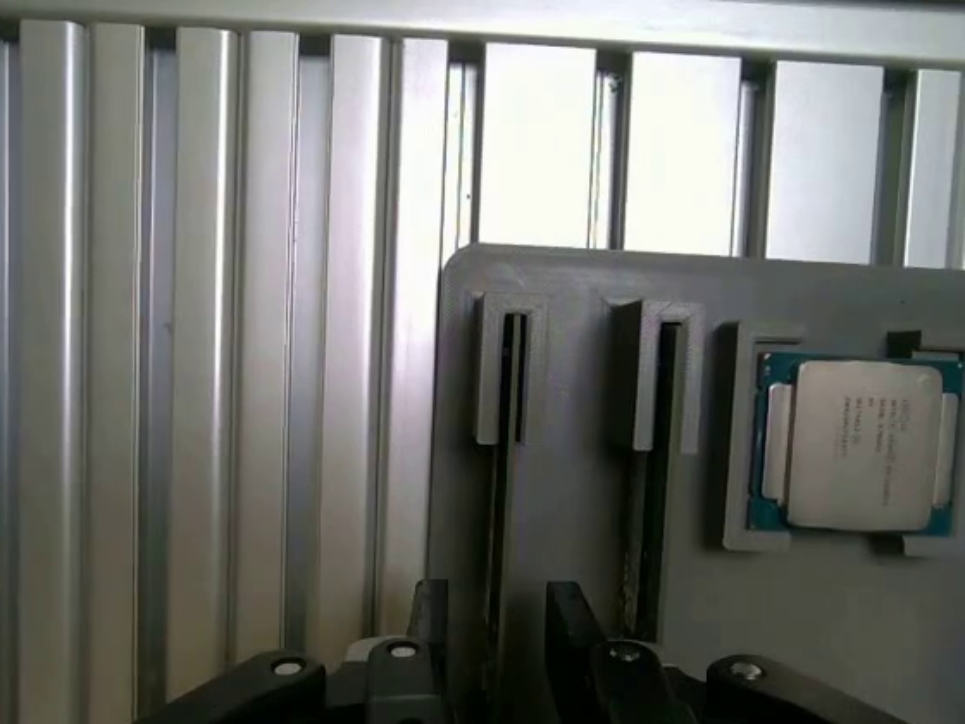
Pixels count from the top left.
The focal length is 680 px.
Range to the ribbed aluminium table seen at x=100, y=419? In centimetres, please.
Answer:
Approximately 18.1 cm.
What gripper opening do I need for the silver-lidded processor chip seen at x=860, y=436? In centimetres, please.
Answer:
Approximately 3.7 cm.
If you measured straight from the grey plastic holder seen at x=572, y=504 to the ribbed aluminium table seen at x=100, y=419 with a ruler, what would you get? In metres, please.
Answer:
Approximately 0.128 m.
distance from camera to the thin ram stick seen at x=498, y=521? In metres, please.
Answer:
Approximately 0.175 m.
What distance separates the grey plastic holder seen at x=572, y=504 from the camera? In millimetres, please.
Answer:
Approximately 180 mm.
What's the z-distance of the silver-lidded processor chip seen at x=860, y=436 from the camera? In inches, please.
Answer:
Approximately 6.6 in.
